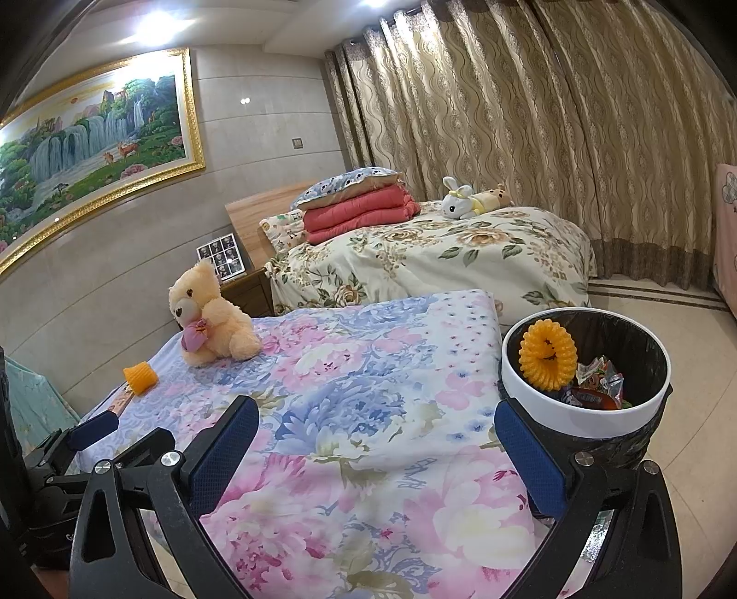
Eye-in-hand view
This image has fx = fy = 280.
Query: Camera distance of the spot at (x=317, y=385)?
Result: 0.37 m
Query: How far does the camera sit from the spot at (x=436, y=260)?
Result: 0.88 m
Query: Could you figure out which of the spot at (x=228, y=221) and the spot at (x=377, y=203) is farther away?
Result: the spot at (x=228, y=221)
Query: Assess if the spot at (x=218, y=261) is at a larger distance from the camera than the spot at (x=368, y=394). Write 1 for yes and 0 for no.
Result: 1
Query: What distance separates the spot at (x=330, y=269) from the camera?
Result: 1.22 m
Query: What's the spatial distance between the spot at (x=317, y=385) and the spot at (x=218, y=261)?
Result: 1.38 m
